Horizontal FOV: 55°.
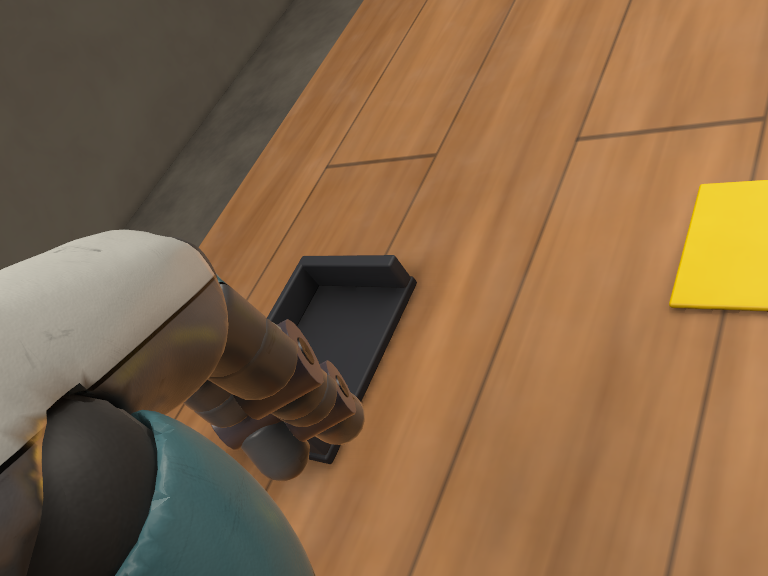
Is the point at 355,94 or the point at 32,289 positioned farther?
the point at 355,94

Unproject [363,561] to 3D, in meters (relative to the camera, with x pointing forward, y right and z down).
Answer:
(0.387, -0.011, 0.144)

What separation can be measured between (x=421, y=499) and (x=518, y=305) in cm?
13.1

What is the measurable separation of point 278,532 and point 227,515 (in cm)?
1.1

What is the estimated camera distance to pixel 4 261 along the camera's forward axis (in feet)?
7.756

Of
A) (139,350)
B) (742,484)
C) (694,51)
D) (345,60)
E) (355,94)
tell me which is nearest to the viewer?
(139,350)

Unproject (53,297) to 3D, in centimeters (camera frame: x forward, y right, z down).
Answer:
(10.3, -4.7, 0.1)

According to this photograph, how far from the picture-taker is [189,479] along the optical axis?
0.313ft

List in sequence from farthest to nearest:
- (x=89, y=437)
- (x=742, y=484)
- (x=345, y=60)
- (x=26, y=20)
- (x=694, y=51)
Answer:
(x=26, y=20) > (x=345, y=60) > (x=694, y=51) > (x=742, y=484) > (x=89, y=437)

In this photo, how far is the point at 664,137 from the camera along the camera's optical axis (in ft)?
1.562

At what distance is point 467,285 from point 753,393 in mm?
188

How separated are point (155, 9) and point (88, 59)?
371 mm

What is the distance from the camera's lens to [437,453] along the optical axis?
1.335 ft

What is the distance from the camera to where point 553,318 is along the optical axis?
0.427 m

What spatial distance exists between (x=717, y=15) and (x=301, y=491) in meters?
0.440

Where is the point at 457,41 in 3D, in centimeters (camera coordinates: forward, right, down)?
(69.4, 7.0, -23.4)

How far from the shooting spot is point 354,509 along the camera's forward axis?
411 mm

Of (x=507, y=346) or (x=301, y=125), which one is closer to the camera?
(x=507, y=346)

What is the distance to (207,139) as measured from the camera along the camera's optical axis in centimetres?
283.8

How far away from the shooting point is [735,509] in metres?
0.313

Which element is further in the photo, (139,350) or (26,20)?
(26,20)

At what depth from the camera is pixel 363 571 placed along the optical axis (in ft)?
1.256

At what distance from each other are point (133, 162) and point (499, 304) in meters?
2.528
